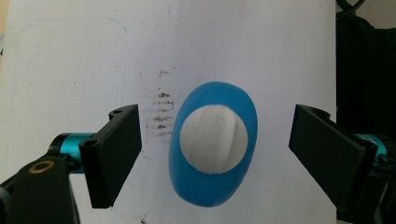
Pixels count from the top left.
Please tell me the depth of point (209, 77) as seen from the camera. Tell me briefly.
Looking through the camera, point (209, 77) is about 28.7 centimetres away.

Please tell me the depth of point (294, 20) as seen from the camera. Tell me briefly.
Looking through the camera, point (294, 20) is about 28.4 centimetres away.

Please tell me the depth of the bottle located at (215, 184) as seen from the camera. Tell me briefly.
Looking through the camera, the bottle located at (215, 184) is about 11.0 centimetres away.

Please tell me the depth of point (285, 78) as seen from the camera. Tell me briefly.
Looking through the camera, point (285, 78) is about 27.9 centimetres away.

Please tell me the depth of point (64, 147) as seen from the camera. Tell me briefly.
Looking through the camera, point (64, 147) is about 7.7 centimetres away.

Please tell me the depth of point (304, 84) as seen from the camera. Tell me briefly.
Looking through the camera, point (304, 84) is about 27.6 centimetres away.

